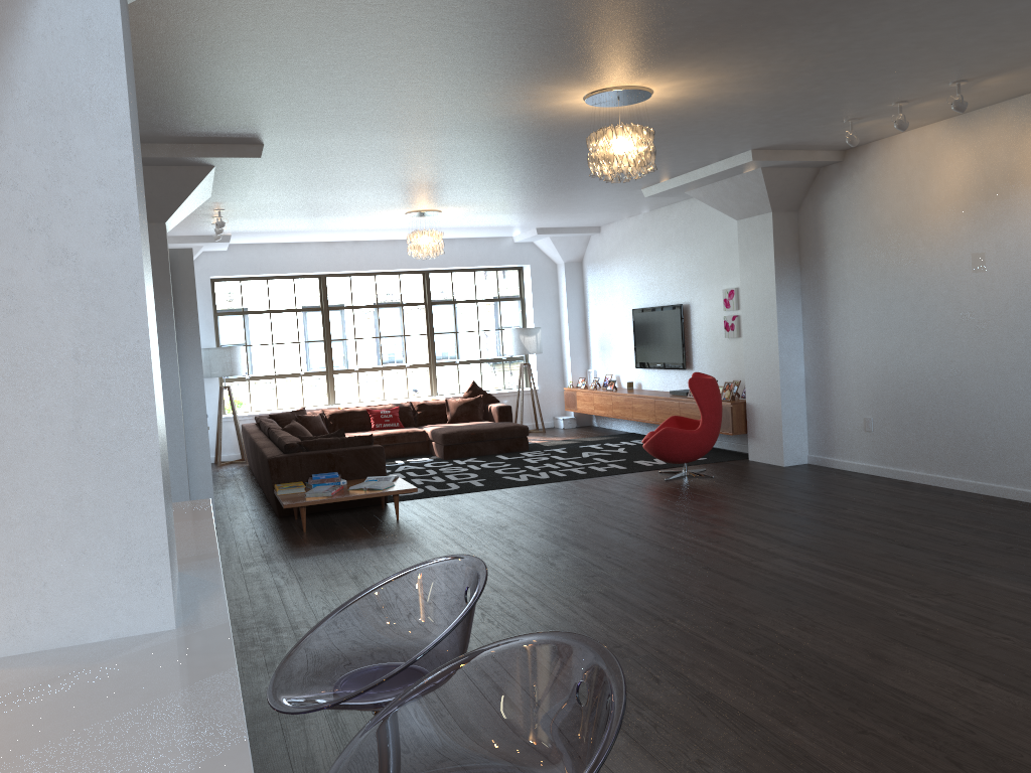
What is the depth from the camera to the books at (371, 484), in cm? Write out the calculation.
Edge pixels: (350, 486), (394, 484)
Physical size across the view ≈ 38.1 cm
Size in pixels = √((394 − 350)² + (486 − 484)²) = 44 px
Focal length ≈ 890 px
Distance = focal length × physical size / size in pixels = 890 × 38.1 / 44 = 770.7 cm
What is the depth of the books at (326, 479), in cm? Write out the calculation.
Edge pixels: (307, 481), (342, 480)
Physical size across the view ≈ 30.7 cm
Size in pixels = √((342 − 307)² + (481 − 480)²) = 35 px
Distance = focal length × physical size / size in pixels = 890 × 30.7 / 35 = 780.7 cm
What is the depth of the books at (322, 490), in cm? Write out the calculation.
Edge pixels: (306, 492), (340, 490)
Physical size across the view ≈ 29.3 cm
Size in pixels = √((340 − 306)² + (492 − 490)²) = 34 px
Distance = focal length × physical size / size in pixels = 890 × 29.3 / 34 = 767.0 cm
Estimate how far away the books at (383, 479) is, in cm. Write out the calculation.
Edge pixels: (365, 479), (398, 478)
Physical size across the view ≈ 29.5 cm
Size in pixels = √((398 − 365)² + (479 − 478)²) = 33 px
Distance = focal length × physical size / size in pixels = 890 × 29.5 / 33 = 795.6 cm
